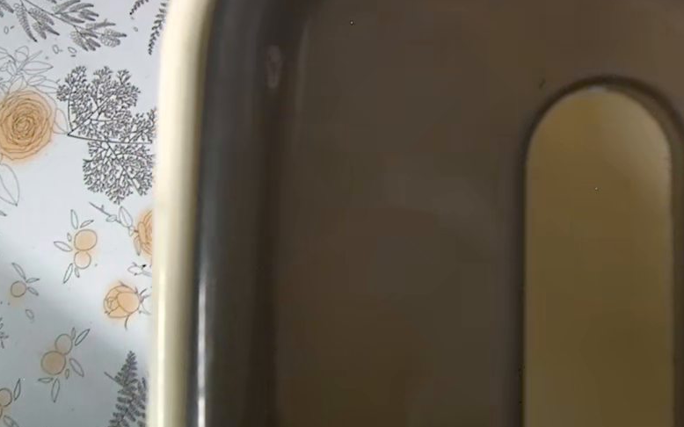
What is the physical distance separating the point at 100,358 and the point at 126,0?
0.642 feet

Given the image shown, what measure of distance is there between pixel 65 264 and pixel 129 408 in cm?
8.0

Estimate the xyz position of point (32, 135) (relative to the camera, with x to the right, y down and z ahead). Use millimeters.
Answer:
(-179, -43, 335)

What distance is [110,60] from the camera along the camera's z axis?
343mm

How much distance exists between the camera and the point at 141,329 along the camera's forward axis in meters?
0.31

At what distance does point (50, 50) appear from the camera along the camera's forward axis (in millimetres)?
345

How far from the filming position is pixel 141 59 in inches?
13.48

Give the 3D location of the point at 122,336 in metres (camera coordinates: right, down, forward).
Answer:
(-0.116, 0.060, 0.312)

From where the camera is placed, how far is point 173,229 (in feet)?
0.24

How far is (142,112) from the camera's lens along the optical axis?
13.23 inches

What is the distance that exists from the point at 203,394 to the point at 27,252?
0.955 feet

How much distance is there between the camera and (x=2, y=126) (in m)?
0.34

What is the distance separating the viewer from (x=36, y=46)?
346 millimetres

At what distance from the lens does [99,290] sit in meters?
0.32

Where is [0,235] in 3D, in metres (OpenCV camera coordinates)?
(-0.190, 0.011, 0.324)
